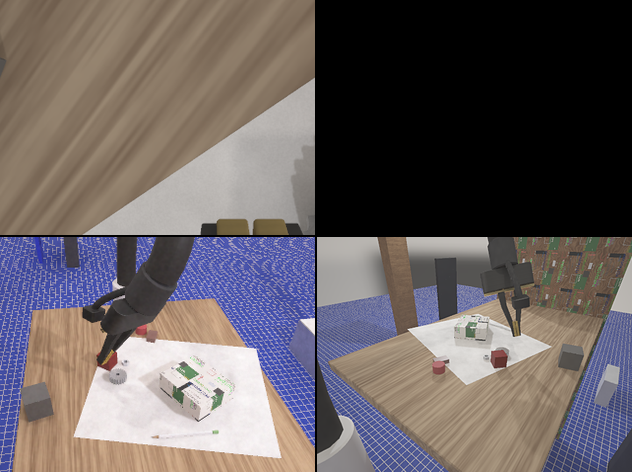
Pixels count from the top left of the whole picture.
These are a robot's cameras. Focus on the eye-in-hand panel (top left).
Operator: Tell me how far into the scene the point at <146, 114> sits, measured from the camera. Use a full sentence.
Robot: The point at <146, 114> is at a depth of 16.2 cm.
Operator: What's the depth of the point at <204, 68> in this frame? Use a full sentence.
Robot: The distance from the camera to the point at <204, 68> is 15.5 cm.
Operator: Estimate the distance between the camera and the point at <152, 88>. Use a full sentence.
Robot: In camera coordinates, the point at <152, 88> has a depth of 16.1 cm.
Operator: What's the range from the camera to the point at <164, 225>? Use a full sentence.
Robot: The range from the camera to the point at <164, 225> is 16.0 cm.
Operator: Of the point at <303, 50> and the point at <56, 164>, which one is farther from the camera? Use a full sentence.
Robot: Between the point at <56, 164> and the point at <303, 50>, the greater distance from the camera belongs to the point at <56, 164>.
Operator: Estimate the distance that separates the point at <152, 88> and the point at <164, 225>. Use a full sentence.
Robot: Going straight from the point at <152, 88> to the point at <164, 225> covers 5.3 cm.
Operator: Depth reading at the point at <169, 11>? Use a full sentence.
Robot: The camera is separated from the point at <169, 11> by 15.9 cm.
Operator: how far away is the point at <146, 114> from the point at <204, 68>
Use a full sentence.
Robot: The straight-line distance between the point at <204, 68> and the point at <146, 114> is 2.8 cm.
